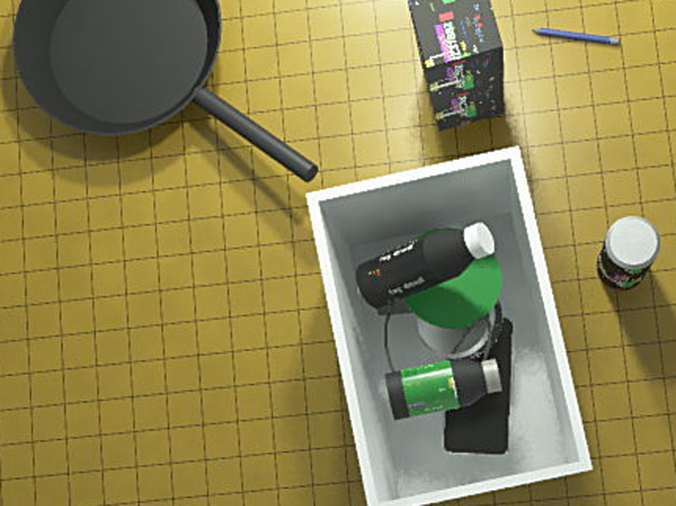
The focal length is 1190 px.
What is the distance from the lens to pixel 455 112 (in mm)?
1274

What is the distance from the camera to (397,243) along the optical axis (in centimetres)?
130.6

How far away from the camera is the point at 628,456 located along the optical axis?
4.029ft

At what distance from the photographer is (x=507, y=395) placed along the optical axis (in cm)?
124.8

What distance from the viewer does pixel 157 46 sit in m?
1.39

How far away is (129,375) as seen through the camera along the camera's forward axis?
1324mm

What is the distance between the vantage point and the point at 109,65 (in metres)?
1.40

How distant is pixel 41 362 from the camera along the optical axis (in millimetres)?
1341
